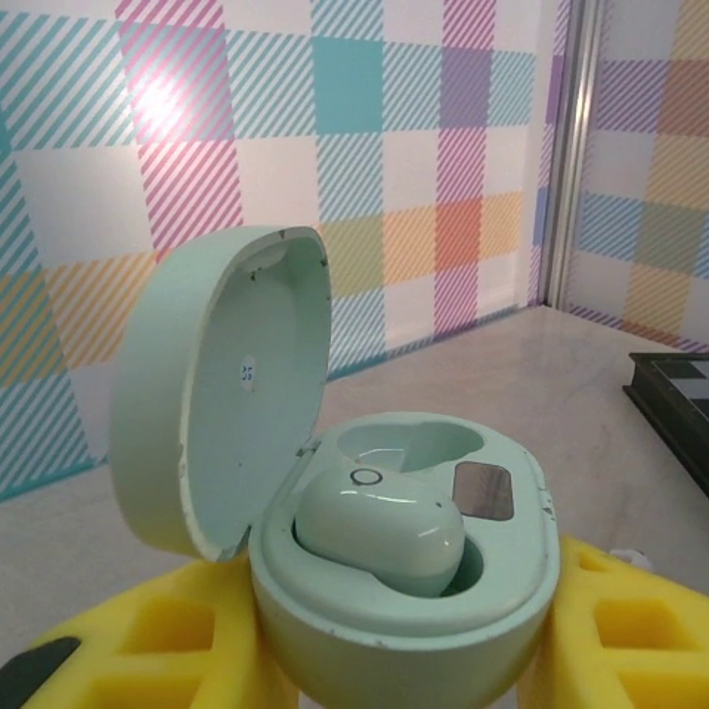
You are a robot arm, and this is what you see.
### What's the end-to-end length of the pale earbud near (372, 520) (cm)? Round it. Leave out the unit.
2

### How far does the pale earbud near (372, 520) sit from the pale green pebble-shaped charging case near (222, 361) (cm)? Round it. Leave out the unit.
3

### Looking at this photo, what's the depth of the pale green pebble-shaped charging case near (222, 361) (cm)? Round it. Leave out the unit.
8

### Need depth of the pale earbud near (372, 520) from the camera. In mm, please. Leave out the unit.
65

